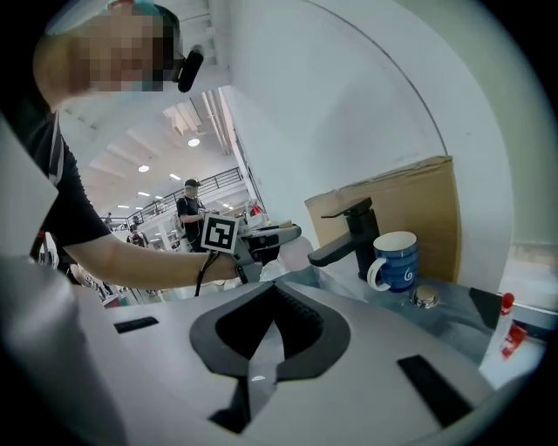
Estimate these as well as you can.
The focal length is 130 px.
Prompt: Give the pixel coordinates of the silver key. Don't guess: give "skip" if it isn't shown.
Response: skip

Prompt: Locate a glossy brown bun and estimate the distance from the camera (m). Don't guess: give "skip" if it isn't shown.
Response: skip

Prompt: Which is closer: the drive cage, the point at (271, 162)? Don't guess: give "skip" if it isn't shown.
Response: skip

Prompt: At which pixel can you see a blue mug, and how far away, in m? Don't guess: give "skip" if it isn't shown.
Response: (397, 261), 0.153 metres

